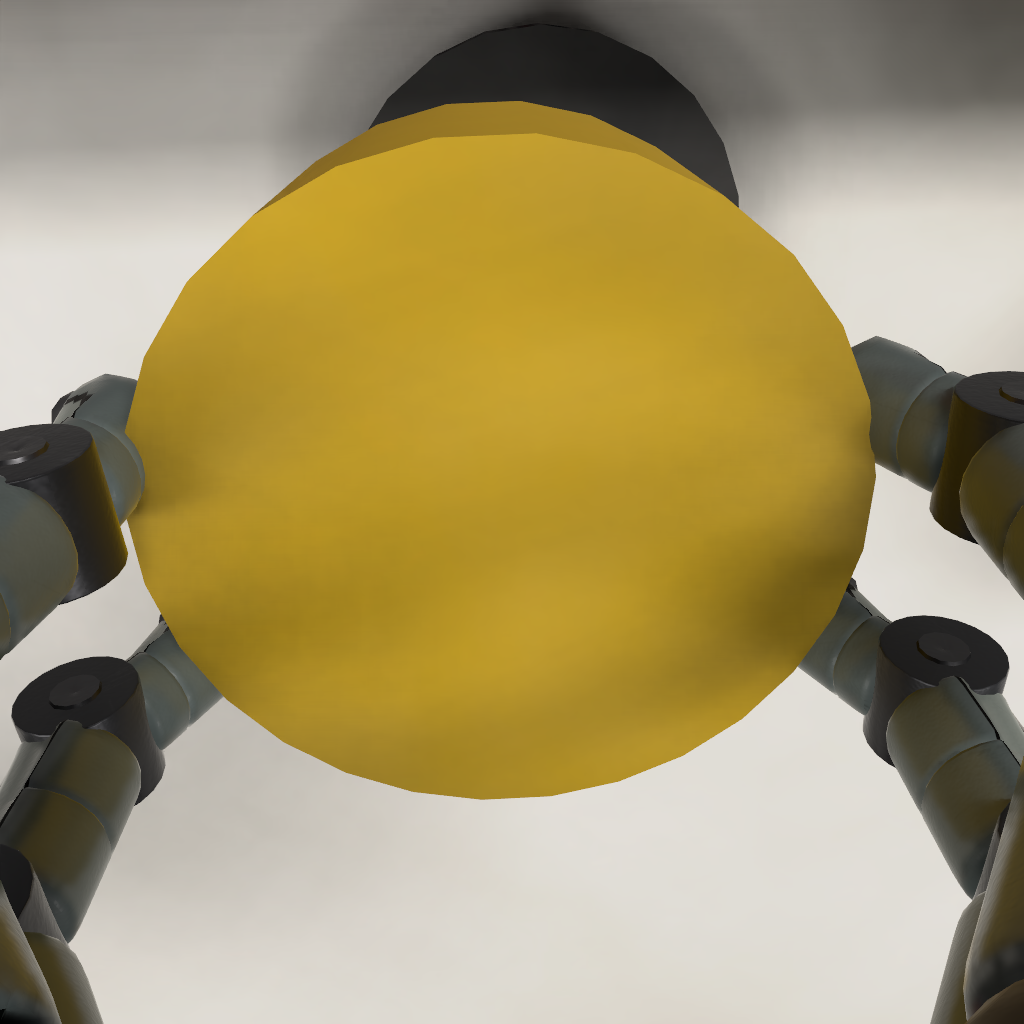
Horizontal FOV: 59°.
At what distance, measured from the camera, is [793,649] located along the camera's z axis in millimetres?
133

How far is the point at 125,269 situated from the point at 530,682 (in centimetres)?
23.1

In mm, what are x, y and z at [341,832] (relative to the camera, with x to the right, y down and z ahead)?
(-80, 151, 423)

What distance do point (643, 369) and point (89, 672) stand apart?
8.6 cm

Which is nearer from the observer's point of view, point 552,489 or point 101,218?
point 552,489

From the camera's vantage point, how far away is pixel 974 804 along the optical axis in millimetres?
101

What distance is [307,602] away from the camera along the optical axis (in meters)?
0.123

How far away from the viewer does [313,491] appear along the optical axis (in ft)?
0.376

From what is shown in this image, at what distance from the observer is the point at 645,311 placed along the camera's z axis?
0.347ft

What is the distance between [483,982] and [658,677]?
0.419 m

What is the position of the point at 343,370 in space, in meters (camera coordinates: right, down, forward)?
(-0.020, -0.017, 0.108)

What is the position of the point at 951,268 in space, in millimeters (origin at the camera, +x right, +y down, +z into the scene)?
(145, -80, 297)

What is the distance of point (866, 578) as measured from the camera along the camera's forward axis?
0.357 meters

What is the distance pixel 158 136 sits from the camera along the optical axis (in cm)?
27.3

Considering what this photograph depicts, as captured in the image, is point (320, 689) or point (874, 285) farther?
point (874, 285)

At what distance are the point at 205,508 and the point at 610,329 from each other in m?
0.057

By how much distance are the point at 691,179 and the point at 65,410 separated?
0.084m

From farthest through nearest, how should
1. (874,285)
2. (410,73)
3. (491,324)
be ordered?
(874,285) > (410,73) > (491,324)

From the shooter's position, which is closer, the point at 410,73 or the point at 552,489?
the point at 552,489

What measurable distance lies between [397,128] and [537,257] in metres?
0.035

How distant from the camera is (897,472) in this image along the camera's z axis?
11.7 centimetres

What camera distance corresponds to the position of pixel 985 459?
9.8cm

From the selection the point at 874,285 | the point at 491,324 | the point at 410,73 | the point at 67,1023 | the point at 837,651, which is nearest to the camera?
the point at 67,1023
